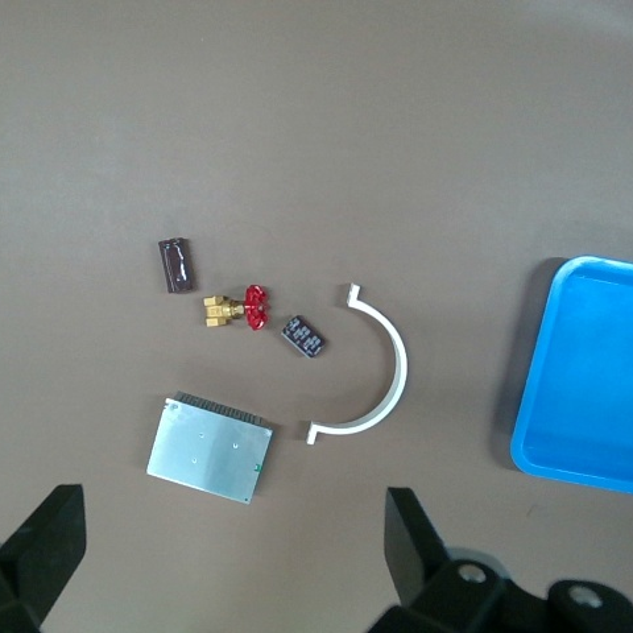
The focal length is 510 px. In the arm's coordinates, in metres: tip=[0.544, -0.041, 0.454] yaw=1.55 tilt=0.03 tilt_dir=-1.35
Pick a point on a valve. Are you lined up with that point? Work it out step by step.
Valve: pixel (223, 309)
Spot straight below the gripper: (270, 336)
Error right in the picture ≈ -0.054 m
Error up in the picture ≈ 0.036 m
Picture right, in the arm's axes = (cos(yaw), sin(yaw)) = (cos(1.55), sin(1.55)) = (0.021, 1.000)
Picture up, in the arm's axes = (-sin(yaw), cos(yaw)) = (-1.000, 0.021)
Move = error right × picture right + error up × picture up = -0.054 × (0.021, 1.000) + 0.036 × (-1.000, 0.021) = (-0.037, -0.053) m
New position = tip + move = (0.544, -0.041) + (-0.037, -0.053) = (0.507, -0.094) m
Distance to move = √((-0.037)² + (-0.053)²) = 0.065 m
Lined up (within 0.02 m)? 0.065 ≥ 0.02, so no
